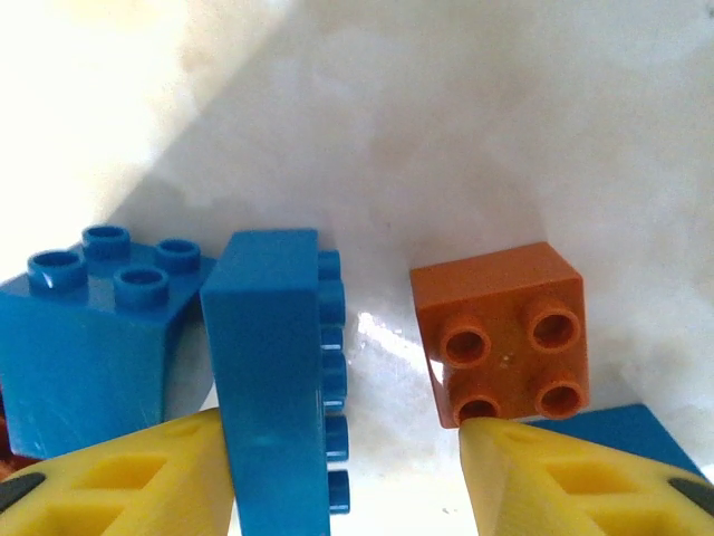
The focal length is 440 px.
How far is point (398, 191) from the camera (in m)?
0.10
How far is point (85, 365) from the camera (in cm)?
8.2
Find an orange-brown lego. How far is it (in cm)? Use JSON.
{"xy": [502, 329], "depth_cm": 8.8}
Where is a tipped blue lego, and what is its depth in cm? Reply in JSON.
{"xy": [273, 369], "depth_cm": 7.7}
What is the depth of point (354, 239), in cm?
10.1
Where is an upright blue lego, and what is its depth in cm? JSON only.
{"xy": [100, 335], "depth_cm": 7.9}
